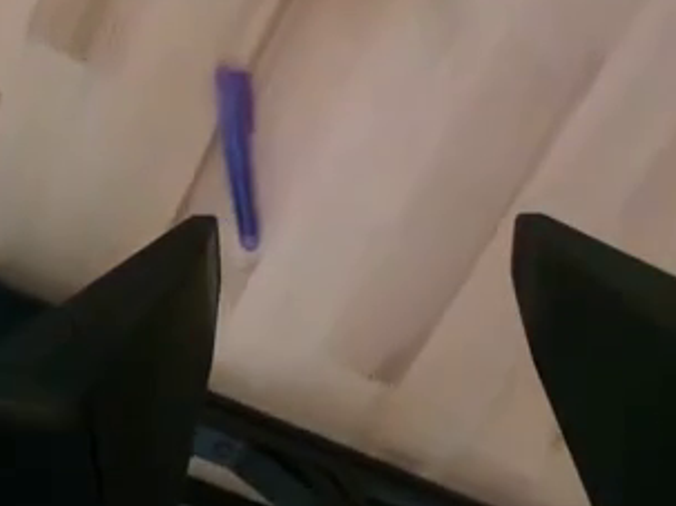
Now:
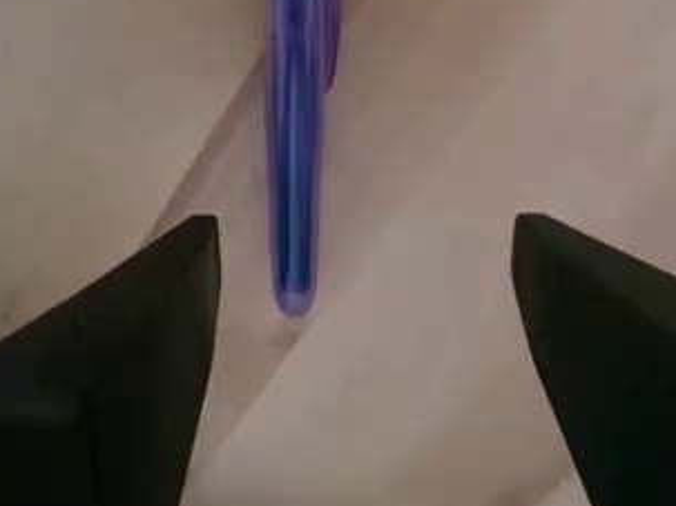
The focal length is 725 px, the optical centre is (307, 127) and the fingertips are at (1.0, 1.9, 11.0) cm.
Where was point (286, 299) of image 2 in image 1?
[245, 241]
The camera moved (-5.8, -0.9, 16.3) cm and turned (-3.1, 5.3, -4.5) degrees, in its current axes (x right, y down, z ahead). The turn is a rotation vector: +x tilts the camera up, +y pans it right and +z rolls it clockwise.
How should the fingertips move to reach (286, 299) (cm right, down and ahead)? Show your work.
Same point in image 1: (245, 241)
Lens distortion: small
Corrected for the turn = (245, 241) rotated by (3.1, -5.3, 4.5) degrees = (170, 194)
Parallax in x = 170 - 286 = -116 px
Pixels from centre = 170 - 307 = -137 px
Depth = (focal length * move right - pixels from centre * move ahead) / parallax = (725 * (-5.8) - (-137) * 16.3) / (-116) = (-4205 - (-2233.1)) / (-116) = -1971.9 / (-116) = 17.0 cm
Right of the camera = (x - centre x) * depth / focal length = (286 - 307) * 17.0 / 725 = -0.5 cm
Down from the camera = (y - centre y) * depth / focal length = (299 - 127) * 17.0 / 725 = 4.0 cm
From the fingertips = (right, down, depth) - fingertips = (-0.5, 4.0, 17.0) - (1.0, 1.9, 11.0) = (-1.5, 2.1, 6.0) cm
Between the fingers? no
